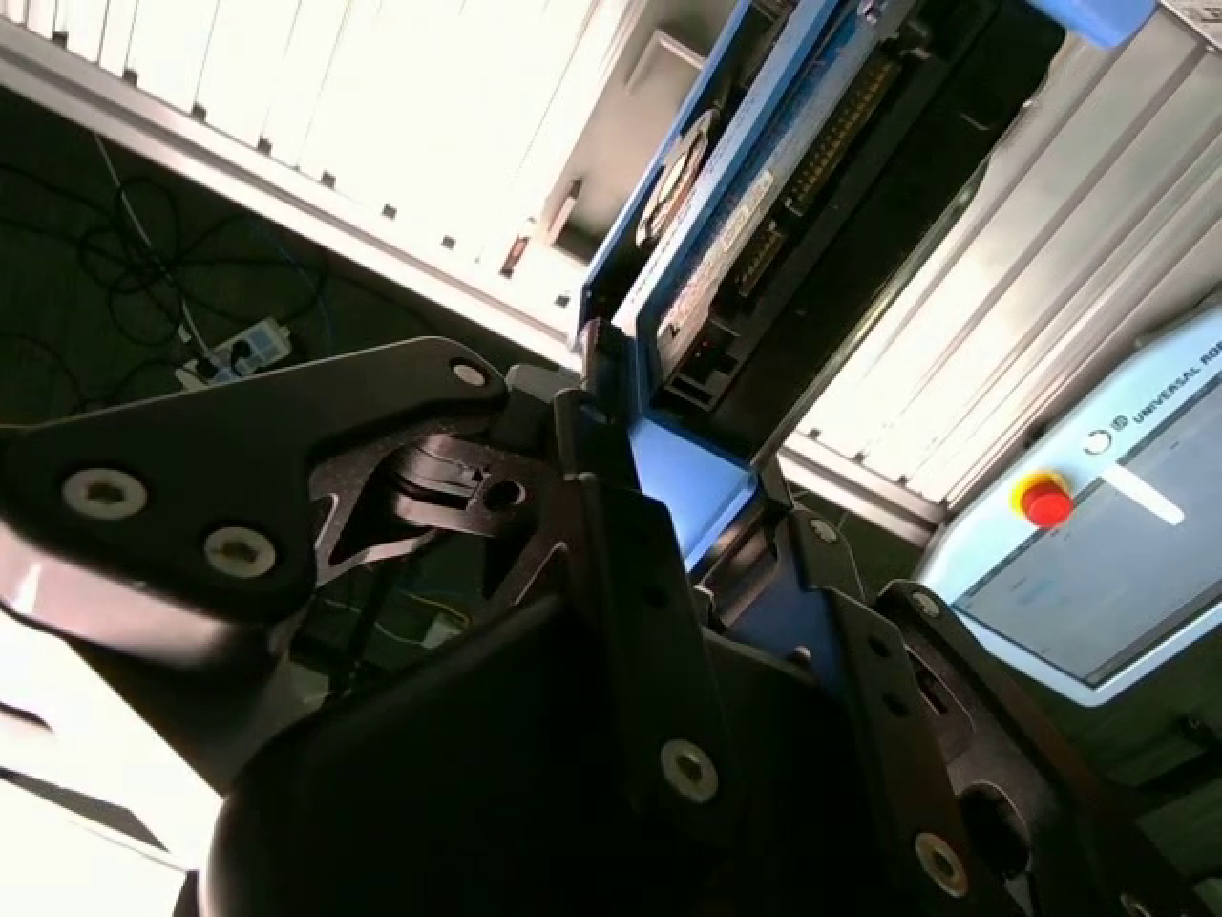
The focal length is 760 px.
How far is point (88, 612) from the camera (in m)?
0.06
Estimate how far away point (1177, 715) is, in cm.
182.3
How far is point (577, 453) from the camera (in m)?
0.11
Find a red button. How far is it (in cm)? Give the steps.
Pixel: (1045, 501)
Opposite edges: (1030, 487), (1064, 521)
Apparent size = √((1064 − 1030)² + (521 − 487)²) = 48 px
True size ≈ 3.1 cm
Depth = focal length × true size / apparent size = 760 × 3.1 / 48 = 49.1 cm
